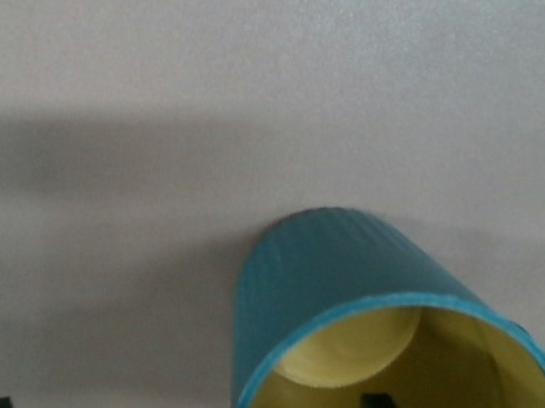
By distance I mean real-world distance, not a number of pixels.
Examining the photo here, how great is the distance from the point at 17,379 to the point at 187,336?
0.232 ft

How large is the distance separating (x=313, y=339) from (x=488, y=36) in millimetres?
128

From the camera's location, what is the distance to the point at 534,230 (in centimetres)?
23.2

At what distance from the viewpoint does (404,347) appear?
0.23 meters

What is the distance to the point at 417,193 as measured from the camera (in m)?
0.23

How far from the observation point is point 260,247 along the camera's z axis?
218mm

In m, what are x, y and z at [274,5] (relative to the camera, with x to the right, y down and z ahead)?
(0.001, -0.069, 0.206)

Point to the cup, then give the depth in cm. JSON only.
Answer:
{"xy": [393, 357], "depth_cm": 23.6}

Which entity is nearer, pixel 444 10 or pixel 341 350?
pixel 444 10

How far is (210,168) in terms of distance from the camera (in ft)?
0.71

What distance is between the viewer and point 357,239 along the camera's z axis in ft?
0.62

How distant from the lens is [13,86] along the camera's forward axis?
205 mm

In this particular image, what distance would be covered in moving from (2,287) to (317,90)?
0.14 metres

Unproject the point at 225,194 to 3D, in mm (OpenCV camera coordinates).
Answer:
(-18, -4, 220)

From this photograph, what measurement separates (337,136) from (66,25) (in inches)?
4.09

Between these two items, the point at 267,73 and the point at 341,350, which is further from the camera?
the point at 341,350

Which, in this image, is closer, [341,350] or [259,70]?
[259,70]

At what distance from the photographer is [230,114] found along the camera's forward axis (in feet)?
0.70
